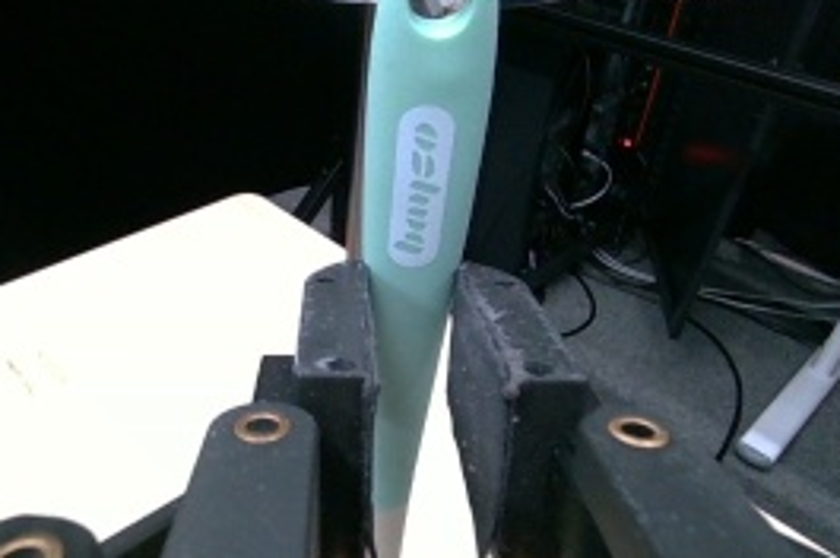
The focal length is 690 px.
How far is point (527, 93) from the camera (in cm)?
129.7
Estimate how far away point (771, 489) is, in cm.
116.5
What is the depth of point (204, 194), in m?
1.570
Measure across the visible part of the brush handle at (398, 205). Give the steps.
True size ≈ 1.4 cm
Opposite edges: (362, 201), (466, 213)
Size in the image = √((466 − 362)² + (213 − 201)²) = 105 px
